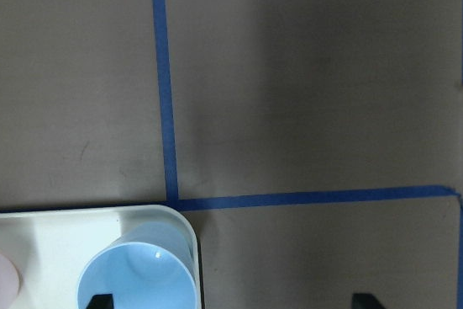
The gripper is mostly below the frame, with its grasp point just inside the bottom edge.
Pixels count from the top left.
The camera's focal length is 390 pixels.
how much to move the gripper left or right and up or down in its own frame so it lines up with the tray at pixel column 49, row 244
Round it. Left: 14 cm / down: 3 cm.
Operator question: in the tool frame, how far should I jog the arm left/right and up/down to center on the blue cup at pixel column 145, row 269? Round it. Left: 6 cm / down: 5 cm.
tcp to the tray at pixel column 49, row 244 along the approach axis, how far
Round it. ~16 cm.
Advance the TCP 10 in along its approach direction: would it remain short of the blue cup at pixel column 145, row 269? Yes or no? No.
